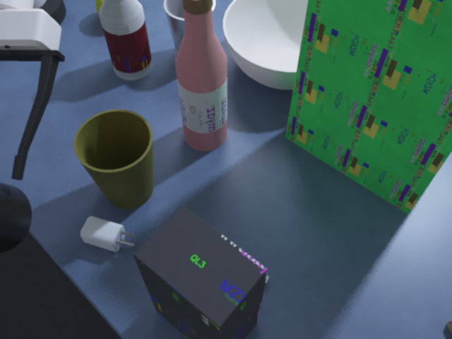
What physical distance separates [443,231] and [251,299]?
0.303m

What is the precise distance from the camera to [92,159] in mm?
568

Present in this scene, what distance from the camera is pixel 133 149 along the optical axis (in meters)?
0.596

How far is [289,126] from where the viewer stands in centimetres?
63.5

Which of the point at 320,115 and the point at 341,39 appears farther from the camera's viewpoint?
the point at 320,115

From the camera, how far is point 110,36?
654 millimetres

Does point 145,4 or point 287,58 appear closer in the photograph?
point 287,58

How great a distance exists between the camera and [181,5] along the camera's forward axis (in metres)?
0.703

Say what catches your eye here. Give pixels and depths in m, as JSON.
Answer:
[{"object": "cup", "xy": [118, 150], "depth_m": 0.596}, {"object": "plug", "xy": [105, 234], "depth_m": 0.549}]

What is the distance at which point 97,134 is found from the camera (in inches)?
22.09

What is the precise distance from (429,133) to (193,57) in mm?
259

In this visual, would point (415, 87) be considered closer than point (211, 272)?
No

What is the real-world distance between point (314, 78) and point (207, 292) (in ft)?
0.924

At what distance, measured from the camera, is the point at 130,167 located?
506 mm

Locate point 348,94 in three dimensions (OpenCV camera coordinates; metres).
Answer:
(0.134, -0.082, 0.522)

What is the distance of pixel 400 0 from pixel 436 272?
316 mm

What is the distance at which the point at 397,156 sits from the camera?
1.758 feet

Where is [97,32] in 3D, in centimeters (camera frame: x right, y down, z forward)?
(-21.0, -22.5, 78.0)
